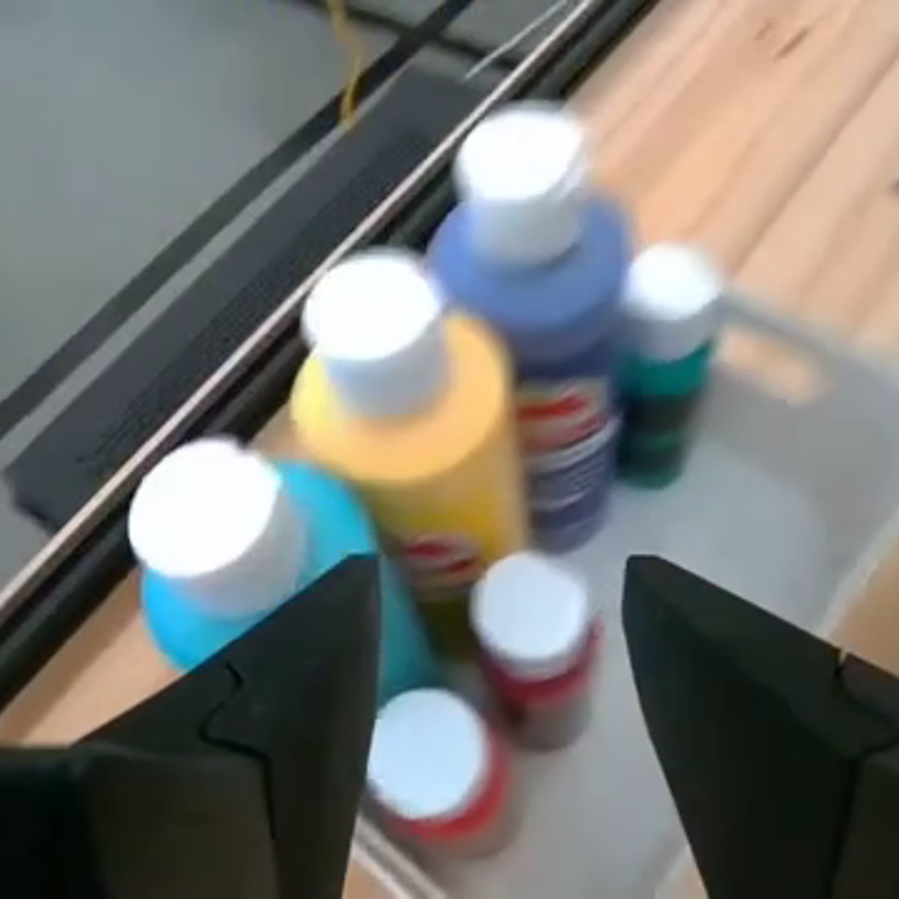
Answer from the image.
### If the small red paint bottle @ (535, 620) were slid straight toward the white cap @ (213, 515), would it move right or left across the image? Format: JSON
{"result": "left"}

### If this photo were mirrored horizontally, which would appear on the right, the small red paint bottle @ (535, 620) or the white cap @ (213, 515)? Format: JSON
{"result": "the white cap"}

